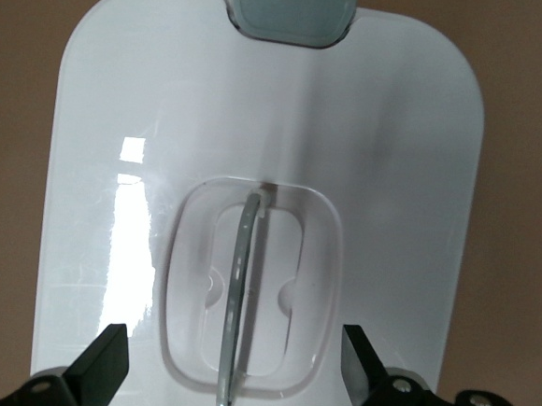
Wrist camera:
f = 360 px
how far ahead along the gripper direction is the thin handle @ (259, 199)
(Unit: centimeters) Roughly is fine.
Something like 4 centimeters.
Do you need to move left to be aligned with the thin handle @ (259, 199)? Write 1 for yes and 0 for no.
0
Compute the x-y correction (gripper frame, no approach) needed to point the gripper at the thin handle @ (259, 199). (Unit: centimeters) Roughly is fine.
The gripper should go 1 centimeter right and 6 centimeters up.
